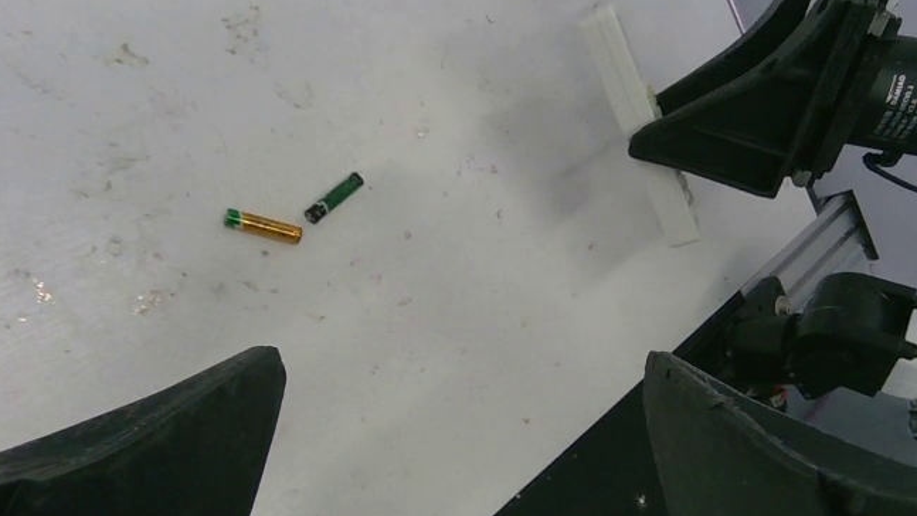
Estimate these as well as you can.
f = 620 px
Compared with the left side of the image, does the right side show more or less of the yellow-gold battery at (245, 221)? less
From the camera's view, if a tape measure were pulled out from the dark green battery at (355, 182) to reach the gripper, which way would it extend, left or right? right
